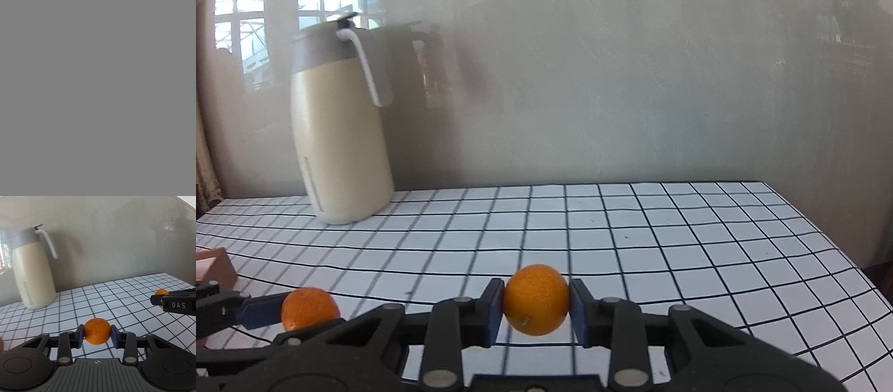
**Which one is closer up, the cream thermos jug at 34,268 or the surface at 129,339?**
The surface at 129,339.

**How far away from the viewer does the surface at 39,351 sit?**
About 6.2 cm.

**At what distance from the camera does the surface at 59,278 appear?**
About 46.6 cm.

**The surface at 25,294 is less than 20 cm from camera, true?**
No.

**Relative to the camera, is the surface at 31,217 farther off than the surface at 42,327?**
Yes.

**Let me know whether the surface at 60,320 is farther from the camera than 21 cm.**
Yes.

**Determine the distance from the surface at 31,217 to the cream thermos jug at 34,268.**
About 25.9 cm.

